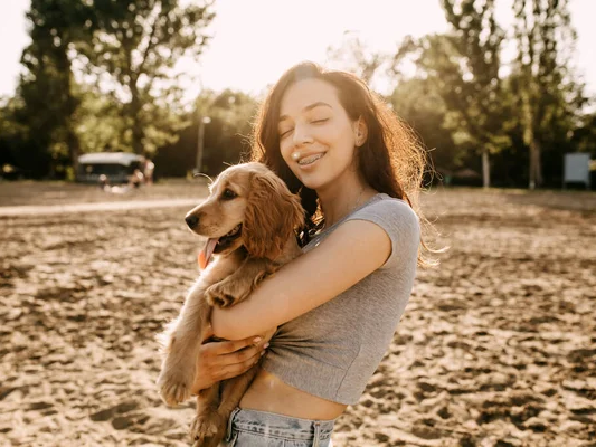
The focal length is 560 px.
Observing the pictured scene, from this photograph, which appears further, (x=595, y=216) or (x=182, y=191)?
(x=182, y=191)

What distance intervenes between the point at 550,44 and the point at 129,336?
49.9 metres

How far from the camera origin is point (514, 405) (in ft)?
15.3

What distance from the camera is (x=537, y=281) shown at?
31.0 feet

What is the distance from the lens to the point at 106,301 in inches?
300

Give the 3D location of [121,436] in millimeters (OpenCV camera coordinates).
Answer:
(-1297, 1564, 4096)

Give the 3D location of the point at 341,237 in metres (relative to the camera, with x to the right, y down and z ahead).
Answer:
(0.16, 0.05, 2.09)

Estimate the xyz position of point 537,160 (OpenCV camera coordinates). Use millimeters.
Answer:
(21388, -5649, 50529)

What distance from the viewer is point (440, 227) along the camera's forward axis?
17.2 meters

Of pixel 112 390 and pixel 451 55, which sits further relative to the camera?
pixel 451 55

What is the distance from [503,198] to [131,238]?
27144 millimetres

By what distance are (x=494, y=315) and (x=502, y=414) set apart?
289 centimetres

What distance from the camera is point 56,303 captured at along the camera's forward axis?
24.3 feet

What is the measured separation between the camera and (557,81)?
47.6 m

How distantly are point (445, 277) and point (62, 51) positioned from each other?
50.6m

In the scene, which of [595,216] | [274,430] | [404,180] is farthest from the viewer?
[595,216]

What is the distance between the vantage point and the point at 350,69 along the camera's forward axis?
2.83 metres

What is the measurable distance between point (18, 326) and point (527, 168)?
5921 centimetres

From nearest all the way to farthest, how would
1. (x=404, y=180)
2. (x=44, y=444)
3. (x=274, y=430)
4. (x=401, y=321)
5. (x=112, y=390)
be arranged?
(x=274, y=430) < (x=404, y=180) < (x=44, y=444) < (x=112, y=390) < (x=401, y=321)

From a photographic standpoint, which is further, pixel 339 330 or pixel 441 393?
pixel 441 393

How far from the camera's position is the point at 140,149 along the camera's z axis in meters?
48.0

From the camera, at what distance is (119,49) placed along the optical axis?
151 ft

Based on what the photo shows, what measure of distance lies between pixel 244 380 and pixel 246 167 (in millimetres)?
1074
